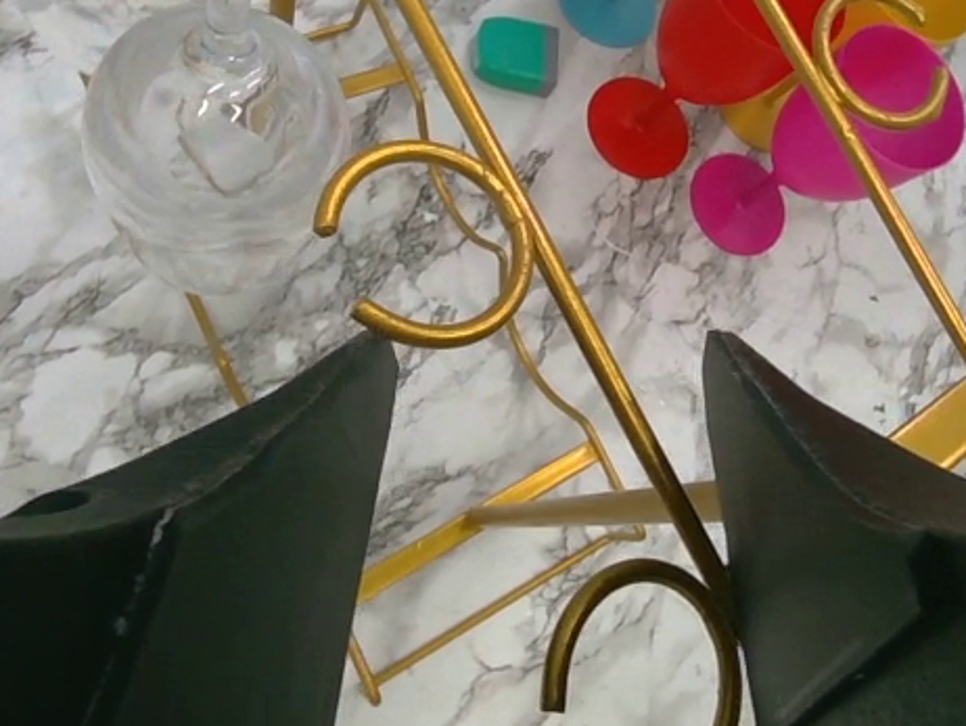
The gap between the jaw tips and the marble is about fourteen inches.
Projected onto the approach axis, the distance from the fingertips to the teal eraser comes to fourteen inches.
